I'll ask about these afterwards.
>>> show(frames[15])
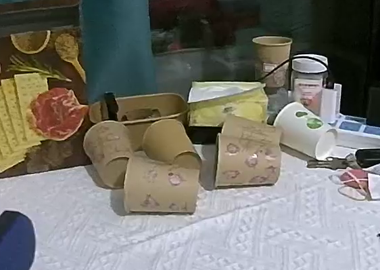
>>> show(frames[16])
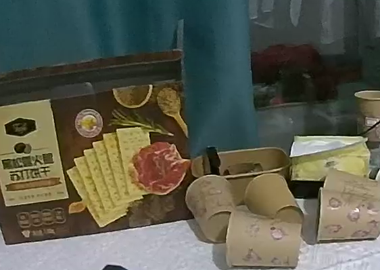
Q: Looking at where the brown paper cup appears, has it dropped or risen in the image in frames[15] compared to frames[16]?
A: risen
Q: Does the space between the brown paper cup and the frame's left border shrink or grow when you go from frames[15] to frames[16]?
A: grow
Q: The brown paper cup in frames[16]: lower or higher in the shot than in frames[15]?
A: lower
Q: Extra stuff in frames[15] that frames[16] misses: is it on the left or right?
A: right
